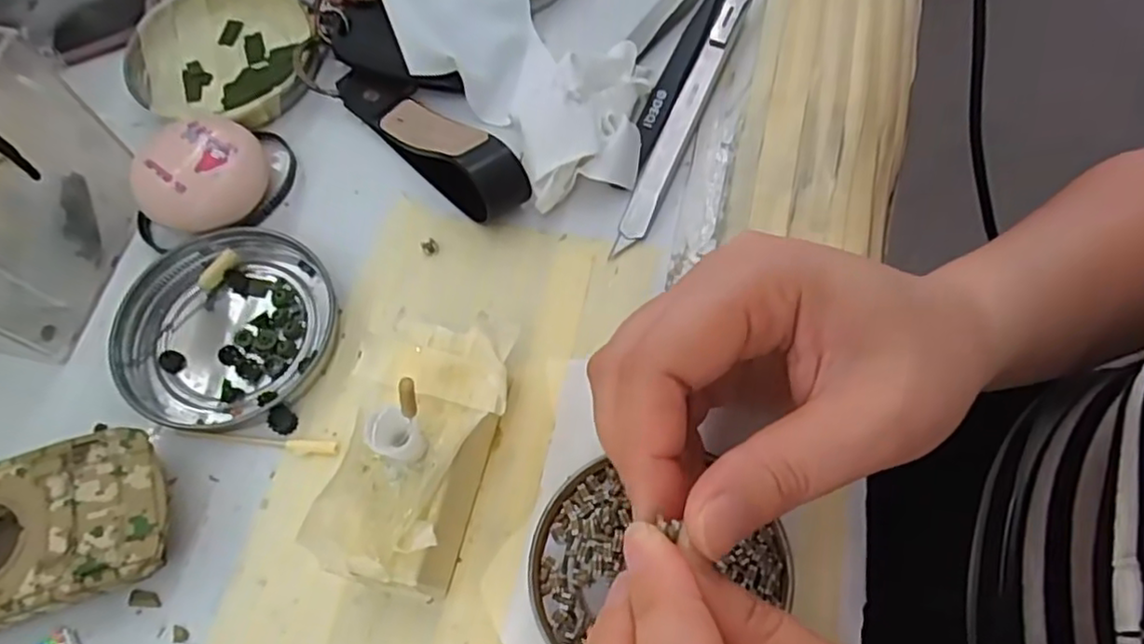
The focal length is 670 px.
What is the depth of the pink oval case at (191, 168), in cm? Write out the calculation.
Opposite edges: (130, 175), (269, 175)
Real size ≈ 5.4 cm
Apparent size = 269 - 130 = 139 px
Depth = focal length · real size / apparent size = 670 · 5.4 / 139 = 26.0 cm
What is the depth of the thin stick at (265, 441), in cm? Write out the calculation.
Opposite edges: (209, 435), (338, 449)
Real size ≈ 4.5 cm
Apparent size = √((338 - 209)² + (449 - 435)²) = 130 px
Depth = focal length · real size / apparent size = 670 · 4.5 / 130 = 23.2 cm
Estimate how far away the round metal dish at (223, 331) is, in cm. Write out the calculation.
Opposite edges: (110, 331), (337, 331)
Real size ≈ 8.4 cm
Apparent size = 337 - 110 = 227 px
Depth = focal length · real size / apparent size = 670 · 8.4 / 227 = 24.8 cm
